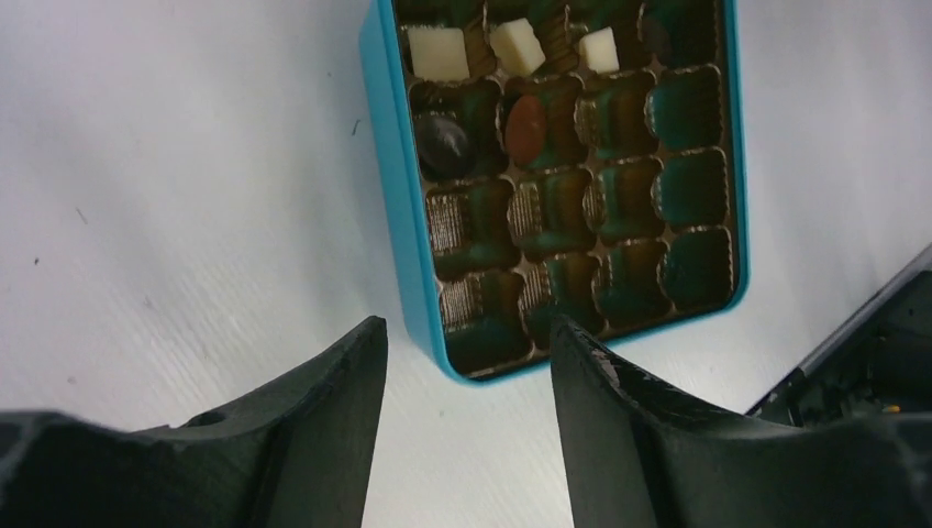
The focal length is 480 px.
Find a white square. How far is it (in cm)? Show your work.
Pixel: (437, 44)
Endpoints: (411, 54), (465, 54)
Size in pixels = 465 - 411 = 54 px
Actual size: about 2.5 cm
Distance = focal length * actual size / size in pixels = 480 * 2.5 / 54 = 22.2 cm
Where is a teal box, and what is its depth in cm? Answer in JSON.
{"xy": [594, 235], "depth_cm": 23.9}
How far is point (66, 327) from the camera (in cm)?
19.9
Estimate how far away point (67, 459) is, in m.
0.036
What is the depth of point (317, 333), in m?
0.236
